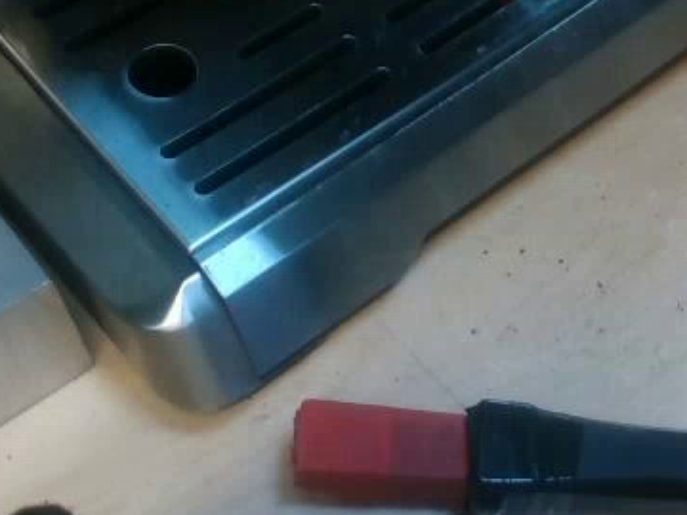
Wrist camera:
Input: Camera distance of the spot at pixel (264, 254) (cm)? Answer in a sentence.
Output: Relative to the camera, the spot at pixel (264, 254) sits at a depth of 30.6 centimeters.
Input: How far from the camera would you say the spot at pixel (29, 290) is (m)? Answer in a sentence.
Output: From the lens, the spot at pixel (29, 290) is about 0.306 meters away.
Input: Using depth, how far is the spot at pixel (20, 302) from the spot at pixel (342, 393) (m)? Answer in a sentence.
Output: The straight-line distance between the spot at pixel (20, 302) and the spot at pixel (342, 393) is 0.095 meters.
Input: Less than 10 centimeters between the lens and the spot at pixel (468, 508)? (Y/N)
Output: N
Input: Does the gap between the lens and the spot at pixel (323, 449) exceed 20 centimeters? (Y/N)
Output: Y
